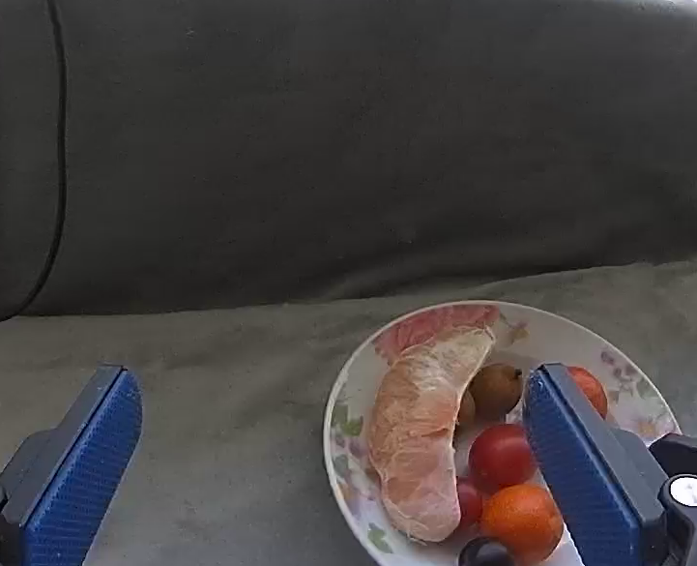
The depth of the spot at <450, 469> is 24 cm.
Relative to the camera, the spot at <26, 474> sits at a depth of 8 cm.
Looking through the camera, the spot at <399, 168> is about 33 cm away.
